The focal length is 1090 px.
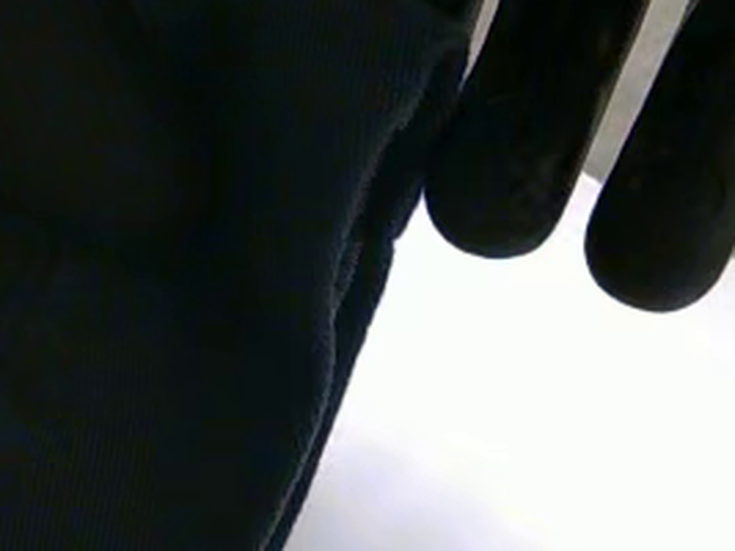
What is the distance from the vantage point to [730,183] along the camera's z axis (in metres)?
0.121

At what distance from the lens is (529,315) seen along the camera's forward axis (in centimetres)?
49.1

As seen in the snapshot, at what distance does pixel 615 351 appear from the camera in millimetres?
491

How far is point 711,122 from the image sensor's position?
0.397 ft

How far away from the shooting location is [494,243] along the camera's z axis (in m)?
0.135

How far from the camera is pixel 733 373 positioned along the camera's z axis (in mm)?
510

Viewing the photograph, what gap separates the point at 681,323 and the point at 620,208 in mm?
421

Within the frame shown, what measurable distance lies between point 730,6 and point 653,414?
36.3 centimetres

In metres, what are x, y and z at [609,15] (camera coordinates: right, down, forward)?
(0.029, -0.031, 0.132)

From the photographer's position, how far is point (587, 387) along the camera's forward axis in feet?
1.519

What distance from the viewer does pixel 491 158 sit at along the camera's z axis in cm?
13.2

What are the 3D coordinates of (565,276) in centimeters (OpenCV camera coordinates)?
(9.5, 0.1, 52.6)

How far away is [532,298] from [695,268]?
1.249 ft

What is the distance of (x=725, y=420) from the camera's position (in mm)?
477

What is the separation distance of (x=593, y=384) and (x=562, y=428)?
0.036 meters

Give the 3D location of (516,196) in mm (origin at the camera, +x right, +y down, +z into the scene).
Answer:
(18, -9, 133)
